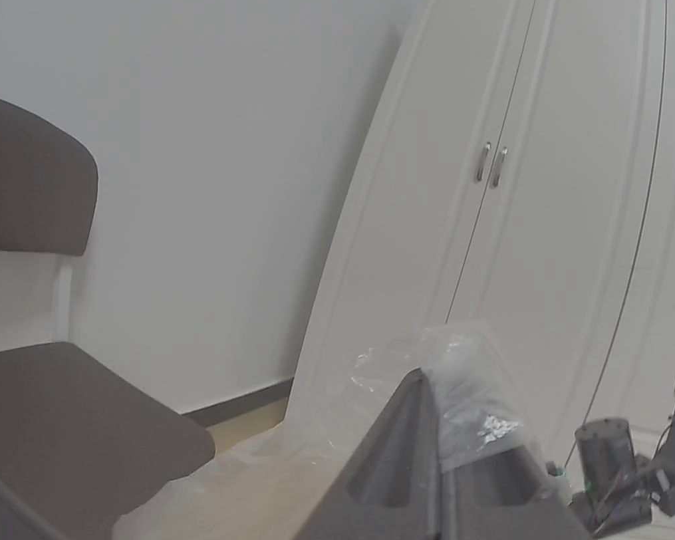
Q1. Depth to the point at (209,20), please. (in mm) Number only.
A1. 684

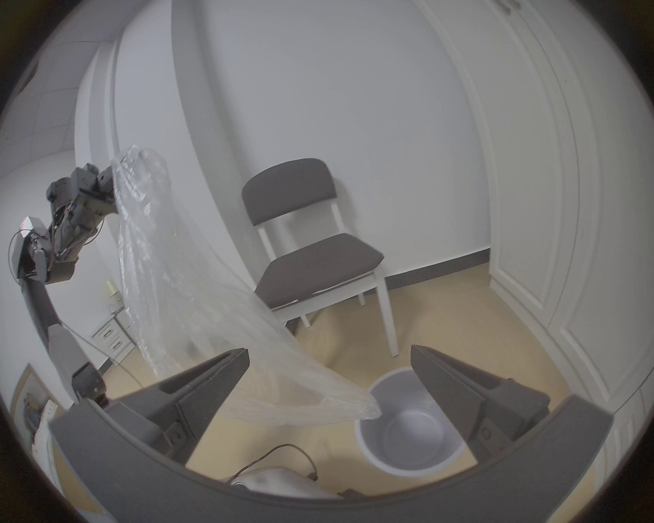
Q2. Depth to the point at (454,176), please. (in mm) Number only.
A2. 685

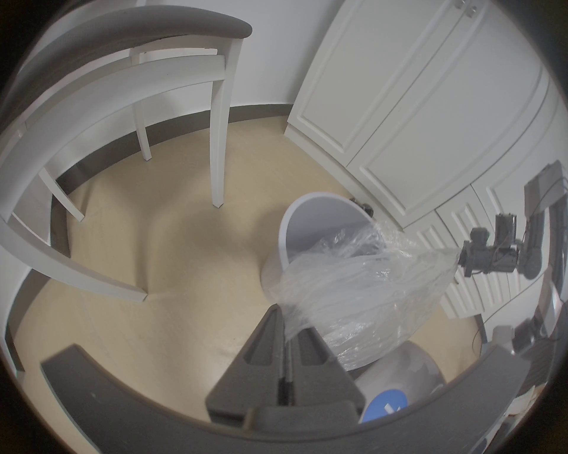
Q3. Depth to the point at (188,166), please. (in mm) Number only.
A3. 487

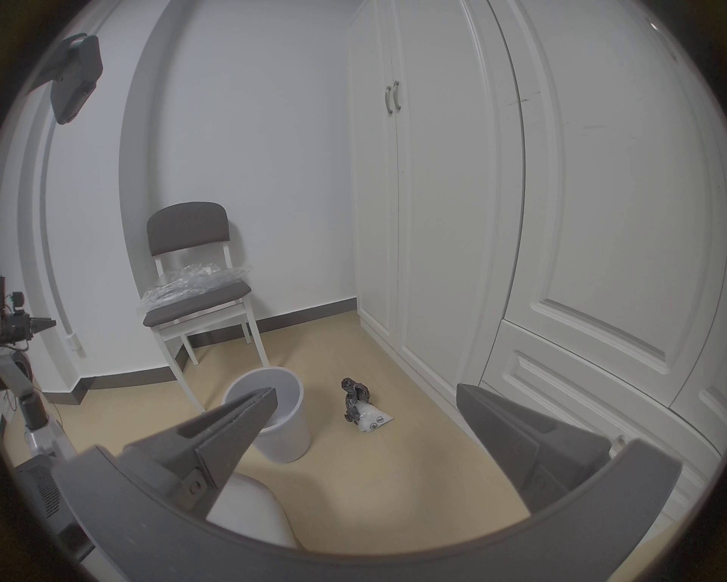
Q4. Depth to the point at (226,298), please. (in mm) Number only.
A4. 573

